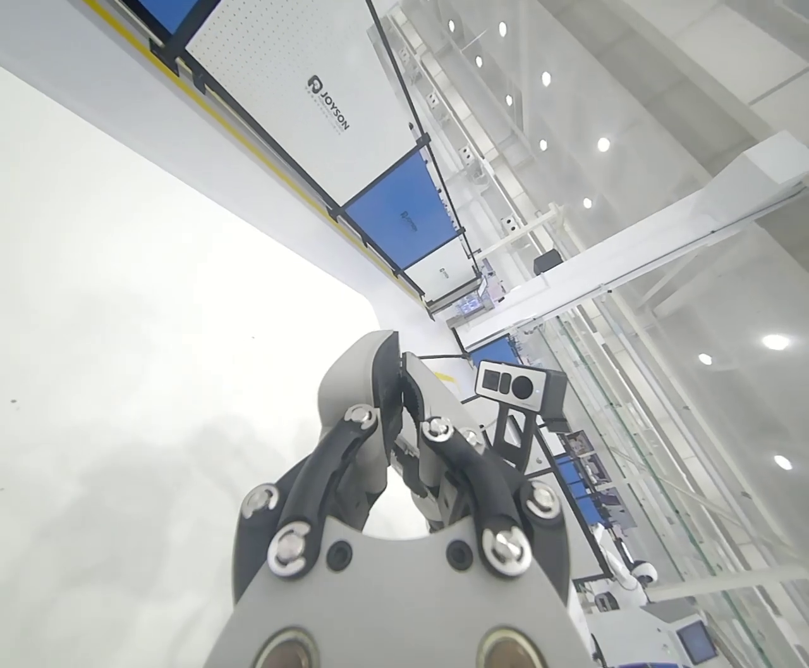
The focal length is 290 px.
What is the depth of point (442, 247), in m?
2.796
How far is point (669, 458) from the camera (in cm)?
388.9
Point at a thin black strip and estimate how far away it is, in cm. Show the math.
Location: (422, 140)
Edge pixels: (347, 207), (428, 136)
Span in the image = sqrt((428 - 347)**2 + (207 - 136)**2) = 108 px
Real span ~ 73.1 cm
Depth = focal length * real span / span in the image = 290 * 73.1 / 108 = 196.3 cm
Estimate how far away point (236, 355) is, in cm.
32.6
